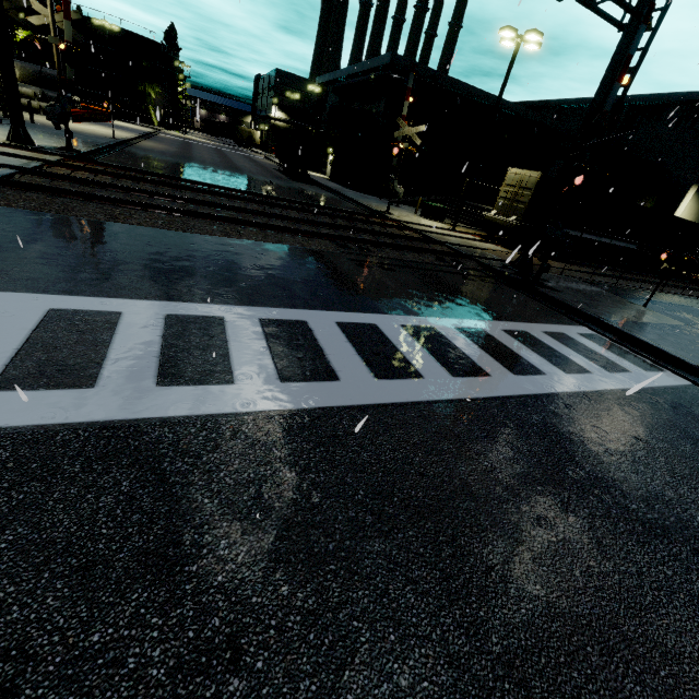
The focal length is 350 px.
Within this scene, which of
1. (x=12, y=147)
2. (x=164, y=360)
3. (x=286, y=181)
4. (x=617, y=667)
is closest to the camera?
(x=617, y=667)

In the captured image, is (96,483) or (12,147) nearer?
(96,483)

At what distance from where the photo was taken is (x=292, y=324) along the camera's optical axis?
5.99 metres

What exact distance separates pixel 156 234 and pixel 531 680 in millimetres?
10126

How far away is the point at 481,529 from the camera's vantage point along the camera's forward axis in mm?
3205

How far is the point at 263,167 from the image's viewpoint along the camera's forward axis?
37.1 meters

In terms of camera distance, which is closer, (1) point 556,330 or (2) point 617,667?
(2) point 617,667

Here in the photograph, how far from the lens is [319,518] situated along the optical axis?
2936mm

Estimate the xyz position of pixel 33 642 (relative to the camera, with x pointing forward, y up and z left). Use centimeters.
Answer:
(190, -160, 172)

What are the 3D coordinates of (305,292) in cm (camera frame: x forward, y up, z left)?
(751, 123, 95)

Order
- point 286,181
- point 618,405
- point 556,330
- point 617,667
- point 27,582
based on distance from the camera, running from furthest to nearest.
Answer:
point 286,181 > point 556,330 > point 618,405 > point 617,667 > point 27,582

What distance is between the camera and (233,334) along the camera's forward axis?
5.26 metres

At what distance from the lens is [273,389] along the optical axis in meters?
4.32

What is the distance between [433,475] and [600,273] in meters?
20.0

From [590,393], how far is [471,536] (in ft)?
15.1

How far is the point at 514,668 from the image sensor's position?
2303 millimetres

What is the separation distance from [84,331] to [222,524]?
340cm

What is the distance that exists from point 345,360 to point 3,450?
376 cm

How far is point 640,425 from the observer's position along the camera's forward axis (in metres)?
5.65

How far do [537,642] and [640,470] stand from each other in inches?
129

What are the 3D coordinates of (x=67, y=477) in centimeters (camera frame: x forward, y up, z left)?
(275, -101, 222)

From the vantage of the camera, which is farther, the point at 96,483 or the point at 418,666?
the point at 96,483

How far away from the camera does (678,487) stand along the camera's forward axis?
443cm
